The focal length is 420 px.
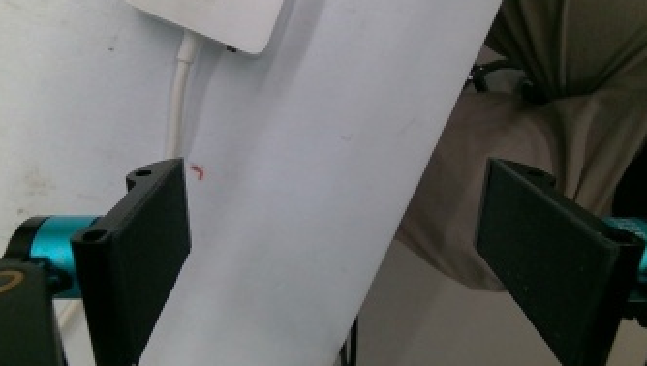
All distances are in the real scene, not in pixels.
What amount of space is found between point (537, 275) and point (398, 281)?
103.4 centimetres

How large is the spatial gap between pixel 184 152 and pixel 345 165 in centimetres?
10.8

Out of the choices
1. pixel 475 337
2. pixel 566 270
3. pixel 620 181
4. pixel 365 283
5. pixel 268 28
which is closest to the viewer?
pixel 566 270

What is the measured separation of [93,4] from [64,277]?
9.05 inches

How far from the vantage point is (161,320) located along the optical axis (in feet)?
0.974

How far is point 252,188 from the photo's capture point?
0.933ft

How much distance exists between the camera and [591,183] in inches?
17.82

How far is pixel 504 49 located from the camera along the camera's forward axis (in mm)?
515

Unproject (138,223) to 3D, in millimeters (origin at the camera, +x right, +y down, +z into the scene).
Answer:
(-35, 8, 78)

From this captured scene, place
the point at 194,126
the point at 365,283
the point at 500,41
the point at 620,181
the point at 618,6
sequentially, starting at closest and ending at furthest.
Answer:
the point at 194,126 → the point at 365,283 → the point at 618,6 → the point at 620,181 → the point at 500,41

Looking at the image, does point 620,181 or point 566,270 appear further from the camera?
point 620,181

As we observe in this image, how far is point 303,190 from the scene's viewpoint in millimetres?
290

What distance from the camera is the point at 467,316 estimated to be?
1145 millimetres

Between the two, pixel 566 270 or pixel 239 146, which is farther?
pixel 239 146

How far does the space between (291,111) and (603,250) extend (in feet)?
0.731

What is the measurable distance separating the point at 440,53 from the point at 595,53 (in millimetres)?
265

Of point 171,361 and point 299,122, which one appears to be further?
point 171,361

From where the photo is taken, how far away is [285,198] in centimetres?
28.9

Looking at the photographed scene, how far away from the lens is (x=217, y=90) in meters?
0.266

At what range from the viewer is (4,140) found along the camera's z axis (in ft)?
0.833

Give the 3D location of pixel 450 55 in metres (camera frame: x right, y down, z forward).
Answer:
(0.083, -0.085, 0.283)

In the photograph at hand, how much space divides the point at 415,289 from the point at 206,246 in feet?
2.957

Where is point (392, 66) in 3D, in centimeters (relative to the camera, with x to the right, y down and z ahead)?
(4.5, -7.6, 27.9)
